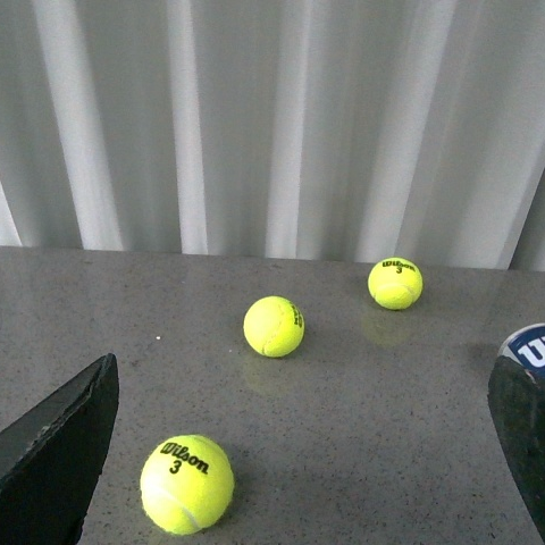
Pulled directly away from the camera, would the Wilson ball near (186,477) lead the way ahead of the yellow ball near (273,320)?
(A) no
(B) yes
(A) no
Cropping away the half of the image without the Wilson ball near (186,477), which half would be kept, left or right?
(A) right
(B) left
(B) left
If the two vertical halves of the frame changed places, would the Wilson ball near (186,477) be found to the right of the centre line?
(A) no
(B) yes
(B) yes
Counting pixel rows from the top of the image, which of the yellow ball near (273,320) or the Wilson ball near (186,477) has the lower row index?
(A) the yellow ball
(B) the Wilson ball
(A) the yellow ball
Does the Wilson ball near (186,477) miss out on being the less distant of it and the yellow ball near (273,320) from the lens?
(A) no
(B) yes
(A) no
